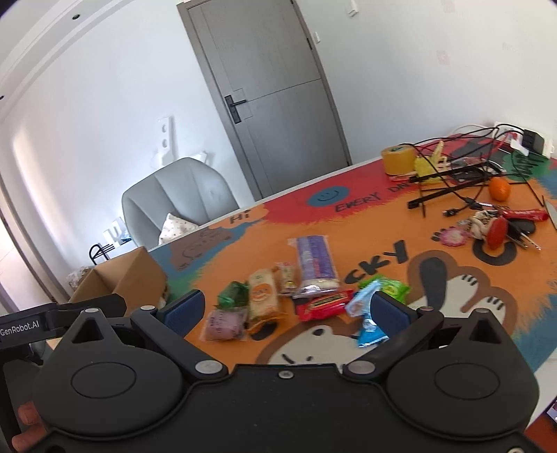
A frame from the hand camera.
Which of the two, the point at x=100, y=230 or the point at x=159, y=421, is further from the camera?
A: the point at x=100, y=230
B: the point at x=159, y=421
A: the point at x=100, y=230
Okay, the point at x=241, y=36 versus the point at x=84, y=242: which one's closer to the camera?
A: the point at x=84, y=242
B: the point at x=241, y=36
B: the point at x=241, y=36
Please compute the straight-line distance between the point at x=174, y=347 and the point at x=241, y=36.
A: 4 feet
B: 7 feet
B: 7 feet
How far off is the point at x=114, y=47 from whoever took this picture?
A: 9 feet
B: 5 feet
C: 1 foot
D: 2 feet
B: 5 feet
